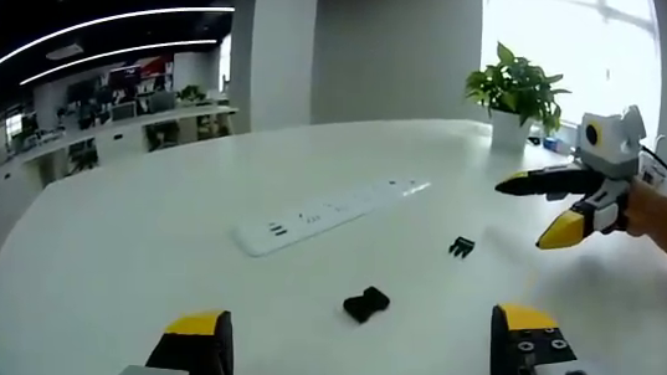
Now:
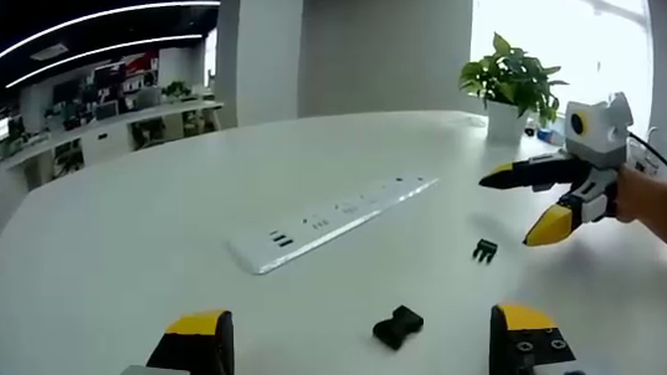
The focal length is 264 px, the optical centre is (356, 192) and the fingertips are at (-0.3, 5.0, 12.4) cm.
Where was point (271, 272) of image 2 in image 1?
[268, 255]
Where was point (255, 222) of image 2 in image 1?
[256, 215]
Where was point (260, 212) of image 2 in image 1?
[262, 207]
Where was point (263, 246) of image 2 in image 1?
[262, 234]
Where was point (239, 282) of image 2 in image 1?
[238, 266]
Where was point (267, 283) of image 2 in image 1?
[265, 266]
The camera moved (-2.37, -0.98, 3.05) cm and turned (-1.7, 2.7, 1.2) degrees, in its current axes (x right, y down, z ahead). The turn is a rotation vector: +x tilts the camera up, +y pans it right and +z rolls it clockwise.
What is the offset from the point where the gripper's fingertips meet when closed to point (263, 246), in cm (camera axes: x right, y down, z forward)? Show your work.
Same point in image 1: (262, 234)
Lens distortion: small
Without the rotation = (262, 234) rotated by (1.7, -2.7, -1.2) degrees = (249, 229)
Shift in y = 229 - 246 = -17 px
Pixels from centre = 229 - 192 = 37 px
Depth = (focal length · move down - pixels from centre · move ahead) / shift = (264 · (-0.98) - 37 · 3.05) / (-17) = (-258.72 - 112.85) / (-17) = -371.57 / (-17) = 21.9 cm
Right of the camera ≈ -8.2 cm
Down from the camera ≈ 4.7 cm
From the fingertips = (right, down, depth) - fingertips = (-8.2, 4.7, 21.9) - (-0.3, 5.0, 12.4) = (-7.9, -0.3, 9.5) cm
If I closed now, would that point be between the fingertips? no
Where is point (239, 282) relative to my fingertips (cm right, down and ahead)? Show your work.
Same point in image 1: (238, 266)
Lens distortion: too large to triangulate
Depth ≈ 17.3 cm
Right of the camera ≈ -8.7 cm
Down from the camera ≈ 6.6 cm
From the fingertips = (right, down, depth) - fingertips = (-8.7, 6.6, 17.3) - (-0.3, 5.0, 12.4) = (-8.4, 1.6, 4.9) cm
If I closed now, would that point be between the fingertips? no
